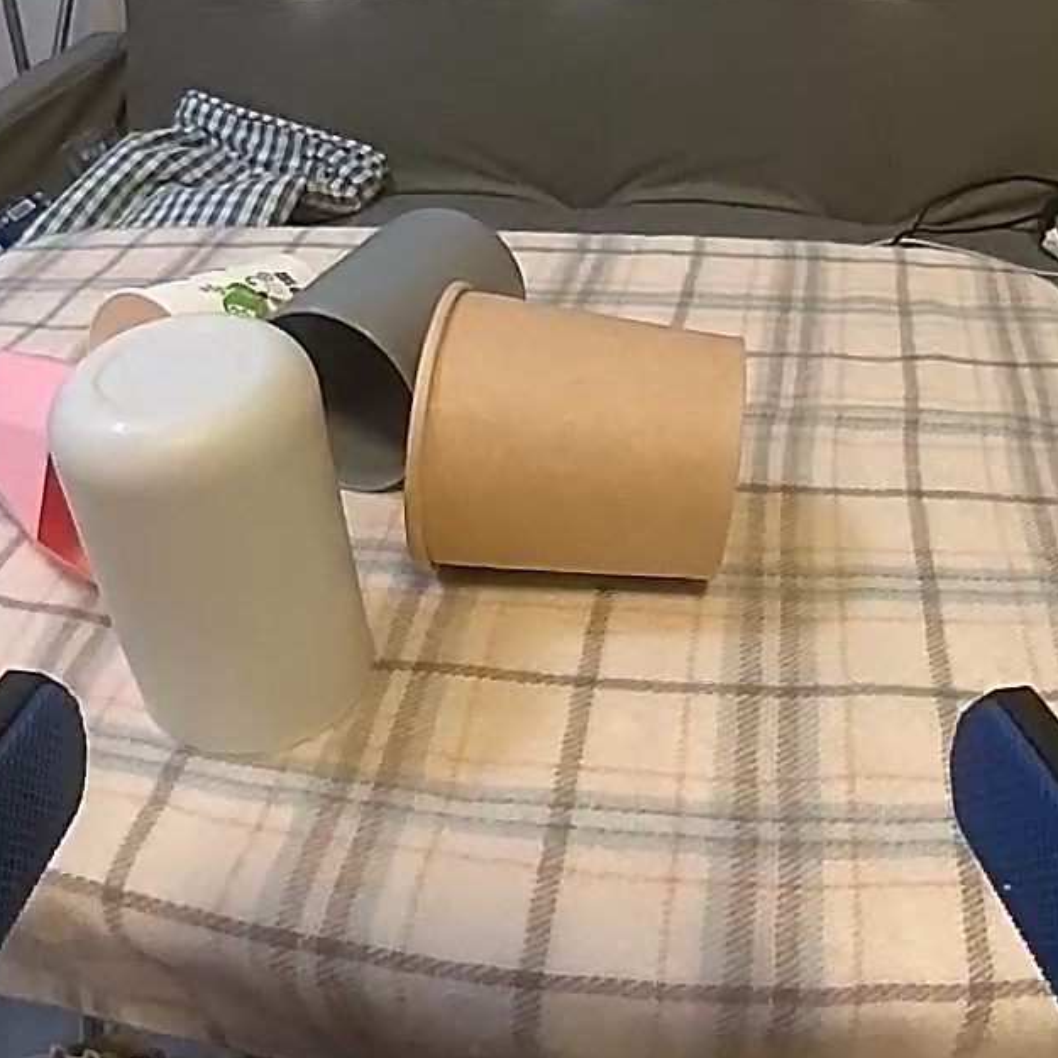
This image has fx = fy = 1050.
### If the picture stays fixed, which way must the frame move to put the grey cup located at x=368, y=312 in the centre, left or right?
Left

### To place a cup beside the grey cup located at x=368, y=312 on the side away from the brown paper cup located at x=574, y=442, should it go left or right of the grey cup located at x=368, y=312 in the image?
Left

